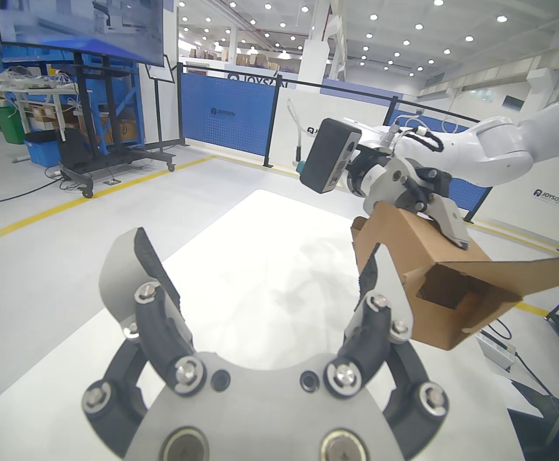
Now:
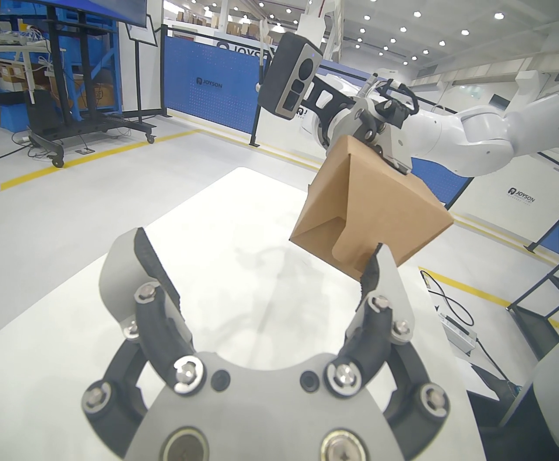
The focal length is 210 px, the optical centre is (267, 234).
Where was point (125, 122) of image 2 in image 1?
[148, 153]
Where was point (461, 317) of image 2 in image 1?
[497, 331]
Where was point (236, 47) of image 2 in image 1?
[245, 77]
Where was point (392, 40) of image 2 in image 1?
[396, 54]
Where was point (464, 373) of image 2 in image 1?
[505, 390]
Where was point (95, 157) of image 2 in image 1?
[122, 187]
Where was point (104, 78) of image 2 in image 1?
[127, 114]
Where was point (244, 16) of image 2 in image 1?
[252, 47]
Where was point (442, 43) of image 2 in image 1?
[447, 51]
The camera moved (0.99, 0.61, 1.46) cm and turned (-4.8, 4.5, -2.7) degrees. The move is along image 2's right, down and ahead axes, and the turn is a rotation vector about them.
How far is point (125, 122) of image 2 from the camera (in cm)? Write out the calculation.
Same point in image 1: (148, 153)
Lens distortion: too large to triangulate
Depth ≈ 211.0 cm
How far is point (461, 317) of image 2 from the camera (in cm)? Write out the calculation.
Same point in image 1: (497, 331)
Lens distortion: too large to triangulate
Depth ≈ 132.3 cm
